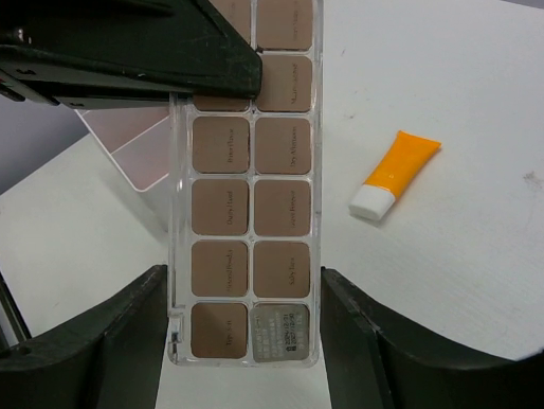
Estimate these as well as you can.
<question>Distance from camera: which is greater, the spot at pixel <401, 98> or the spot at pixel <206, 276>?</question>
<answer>the spot at pixel <401, 98></answer>
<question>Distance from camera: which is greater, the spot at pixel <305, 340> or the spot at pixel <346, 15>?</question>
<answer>the spot at pixel <346, 15></answer>
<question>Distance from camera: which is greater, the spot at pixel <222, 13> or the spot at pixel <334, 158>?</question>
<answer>the spot at pixel <334, 158></answer>
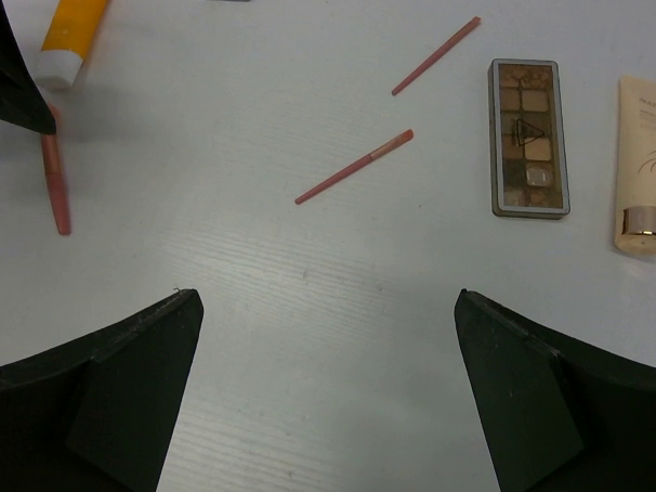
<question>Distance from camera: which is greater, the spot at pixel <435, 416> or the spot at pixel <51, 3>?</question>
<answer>the spot at pixel <51, 3></answer>
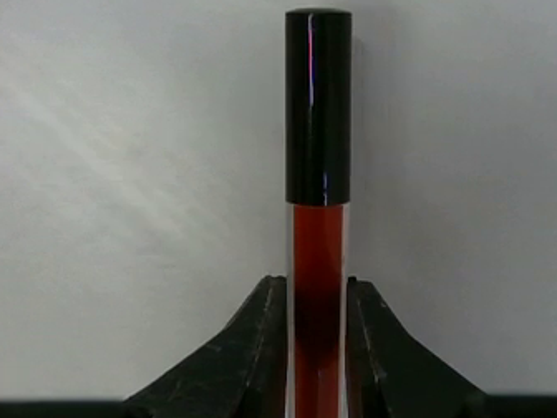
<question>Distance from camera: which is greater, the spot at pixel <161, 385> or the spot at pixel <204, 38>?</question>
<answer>the spot at pixel <204, 38></answer>
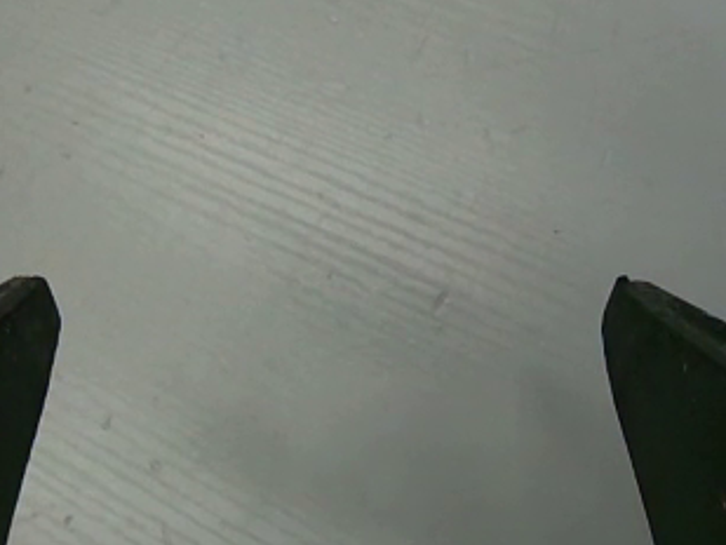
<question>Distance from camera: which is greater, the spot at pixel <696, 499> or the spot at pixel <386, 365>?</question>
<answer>the spot at pixel <386, 365></answer>
